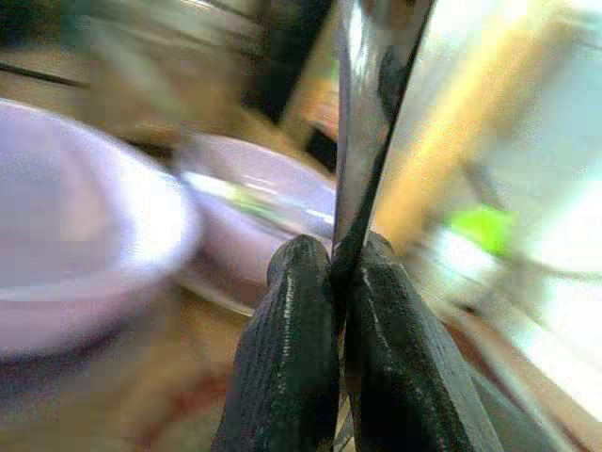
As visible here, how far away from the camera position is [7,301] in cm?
10.3

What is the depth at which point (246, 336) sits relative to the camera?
66 mm

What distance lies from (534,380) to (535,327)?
0.181 ft

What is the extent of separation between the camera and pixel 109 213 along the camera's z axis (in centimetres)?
18.7

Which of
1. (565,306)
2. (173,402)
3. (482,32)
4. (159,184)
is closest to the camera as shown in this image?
(173,402)

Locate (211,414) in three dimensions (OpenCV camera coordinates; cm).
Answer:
(-4.4, 9.5, 18.6)

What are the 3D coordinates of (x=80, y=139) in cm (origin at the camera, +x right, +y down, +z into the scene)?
(-11.6, -4.3, 19.9)

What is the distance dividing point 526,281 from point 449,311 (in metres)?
0.099

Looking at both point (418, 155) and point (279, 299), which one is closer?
point (279, 299)

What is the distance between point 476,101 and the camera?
0.290 m

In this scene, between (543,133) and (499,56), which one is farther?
(543,133)

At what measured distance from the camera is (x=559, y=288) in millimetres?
373

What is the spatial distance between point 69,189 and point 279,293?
0.550ft

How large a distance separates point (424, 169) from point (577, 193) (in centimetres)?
17.5

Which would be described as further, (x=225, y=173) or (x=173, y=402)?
(x=225, y=173)

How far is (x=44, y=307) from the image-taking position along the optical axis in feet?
0.361

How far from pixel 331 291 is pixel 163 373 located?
142 millimetres

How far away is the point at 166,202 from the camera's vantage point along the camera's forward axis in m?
0.193

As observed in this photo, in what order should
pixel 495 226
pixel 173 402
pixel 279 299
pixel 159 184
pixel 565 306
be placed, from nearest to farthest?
pixel 279 299 < pixel 173 402 < pixel 159 184 < pixel 495 226 < pixel 565 306

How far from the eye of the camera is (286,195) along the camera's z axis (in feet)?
1.052

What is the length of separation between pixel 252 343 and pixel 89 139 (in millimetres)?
184

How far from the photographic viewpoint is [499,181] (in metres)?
0.407

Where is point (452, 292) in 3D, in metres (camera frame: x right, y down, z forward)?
(0.137, 0.064, 0.344)
